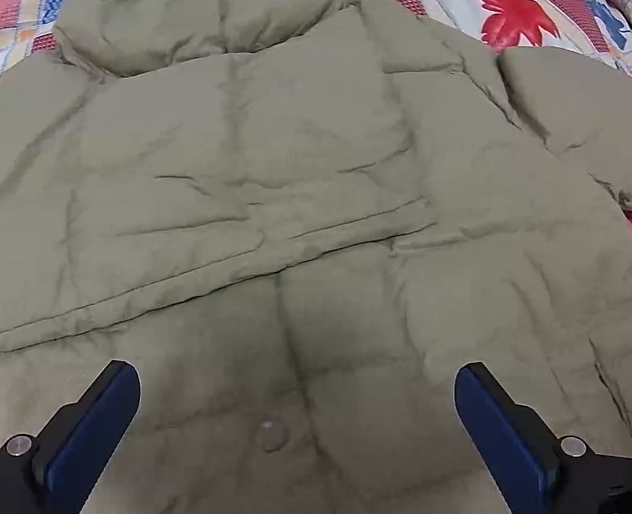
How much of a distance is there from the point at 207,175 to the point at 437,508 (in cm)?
19.8

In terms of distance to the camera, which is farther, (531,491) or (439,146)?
(439,146)

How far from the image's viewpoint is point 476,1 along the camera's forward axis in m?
0.30

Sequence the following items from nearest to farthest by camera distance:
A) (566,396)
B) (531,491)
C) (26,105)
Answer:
(531,491) → (566,396) → (26,105)

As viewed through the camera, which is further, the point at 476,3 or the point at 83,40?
the point at 476,3

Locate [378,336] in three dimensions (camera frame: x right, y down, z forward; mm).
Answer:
(30, 37, 177)

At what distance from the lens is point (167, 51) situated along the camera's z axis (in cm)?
21.4

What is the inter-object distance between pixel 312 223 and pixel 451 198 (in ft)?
0.27

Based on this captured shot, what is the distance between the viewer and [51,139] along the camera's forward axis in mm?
180

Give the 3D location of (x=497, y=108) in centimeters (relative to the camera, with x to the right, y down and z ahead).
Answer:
(12.8, -10.3, 23.1)

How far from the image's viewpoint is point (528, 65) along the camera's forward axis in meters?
0.24

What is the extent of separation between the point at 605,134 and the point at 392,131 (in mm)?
186

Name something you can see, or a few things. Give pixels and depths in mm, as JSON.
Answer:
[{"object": "khaki puffer jacket", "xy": [231, 154], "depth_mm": 194}, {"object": "snap button", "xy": [271, 435], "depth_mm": 154}]

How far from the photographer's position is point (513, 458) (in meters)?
0.07

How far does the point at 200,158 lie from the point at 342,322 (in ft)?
0.36

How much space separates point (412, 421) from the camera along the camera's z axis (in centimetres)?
15.9

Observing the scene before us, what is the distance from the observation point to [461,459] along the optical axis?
150 mm

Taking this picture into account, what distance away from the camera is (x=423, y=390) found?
0.542 ft
